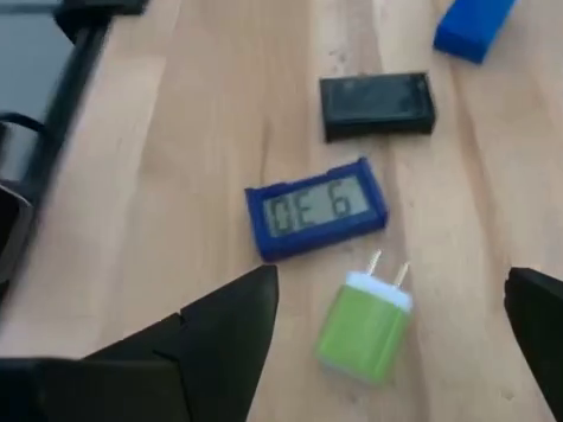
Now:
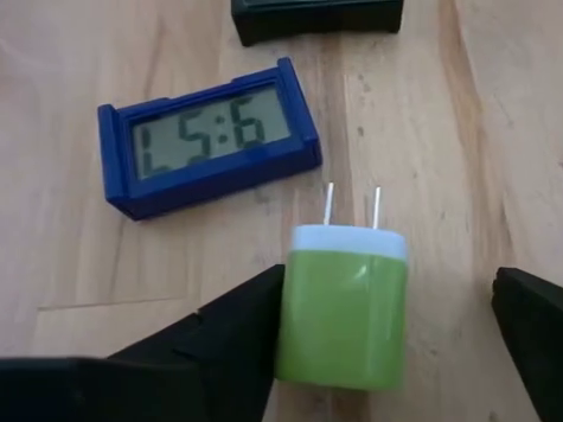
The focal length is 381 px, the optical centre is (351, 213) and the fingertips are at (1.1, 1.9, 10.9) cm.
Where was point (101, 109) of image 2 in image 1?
[246, 190]
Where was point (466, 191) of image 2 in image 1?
[482, 247]
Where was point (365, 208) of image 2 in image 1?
[415, 256]
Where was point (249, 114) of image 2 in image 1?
[340, 194]
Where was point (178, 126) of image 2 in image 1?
[294, 201]
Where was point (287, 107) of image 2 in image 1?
[366, 189]
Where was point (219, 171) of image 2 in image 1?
[323, 233]
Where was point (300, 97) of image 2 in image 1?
[376, 184]
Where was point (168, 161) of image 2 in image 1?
[289, 225]
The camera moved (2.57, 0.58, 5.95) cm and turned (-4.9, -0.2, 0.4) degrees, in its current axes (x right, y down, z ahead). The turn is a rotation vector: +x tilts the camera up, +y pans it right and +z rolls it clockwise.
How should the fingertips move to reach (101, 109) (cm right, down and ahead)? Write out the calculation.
In image 1: (246, 190)
Lens distortion: small
Without the rotation = (246, 190) rotated by (4.9, 0.2, -0.4) degrees = (246, 158)
Parallax in x = 246 - 101 = 145 px
Pixels from centre = 246 - 351 = -105 px
Depth = (focal length * move right - pixels from centre * move ahead) / parallax = (381 * 2.57 - (-105) * 5.95) / 145 = (979.17 - (-624.75)) / 145 = 1603.92 / 145 = 11.1 cm
Right of the camera = (x - centre x) * depth / focal length = (101 - 351) * 11.1 / 381 = -7.3 cm
Down from the camera = (y - centre y) * depth / focal length = (109 - 213) * 11.1 / 381 = -3.0 cm
Offset = (right, down, depth) - fingertips = (-7.3, -3.0, 11.1) - (1.1, 1.9, 10.9) = (-8.4, -4.9, 0.2) cm
Between the fingers? no
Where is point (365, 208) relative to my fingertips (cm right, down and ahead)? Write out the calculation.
In image 1: (415, 256)
Lens distortion: small
Without the rotation = (415, 256) rotated by (4.9, 0.2, -0.4) degrees = (416, 223)
Parallax in x = 416 - 365 = 51 px
Pixels from centre = 416 - 351 = 65 px
Depth = (focal length * move right - pixels from centre * move ahead) / parallax = (381 * 2.57 - 65 * 5.95) / 51 = (979.17 - 386.75) / 51 = 592.42 / 51 = 11.6 cm
Right of the camera = (x - centre x) * depth / focal length = (365 - 351) * 11.6 / 381 = 0.4 cm
Down from the camera = (y - centre y) * depth / focal length = (208 - 213) * 11.6 / 381 = -0.2 cm
Offset = (right, down, depth) - fingertips = (0.4, -0.2, 11.6) - (1.1, 1.9, 10.9) = (-0.7, -2.1, 0.7) cm
Between the fingers? maybe
